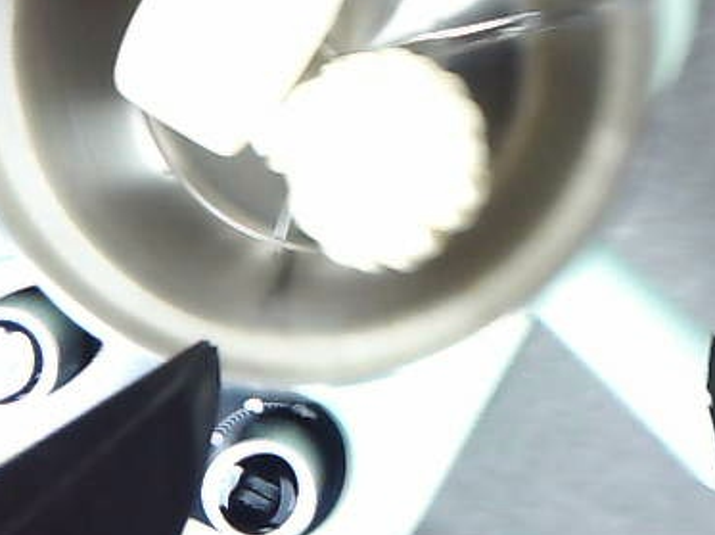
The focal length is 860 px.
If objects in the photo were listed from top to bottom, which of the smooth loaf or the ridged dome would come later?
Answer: the ridged dome
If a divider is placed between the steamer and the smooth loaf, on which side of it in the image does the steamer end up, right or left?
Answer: left
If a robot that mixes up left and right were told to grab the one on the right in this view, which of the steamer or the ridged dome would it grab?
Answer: the steamer
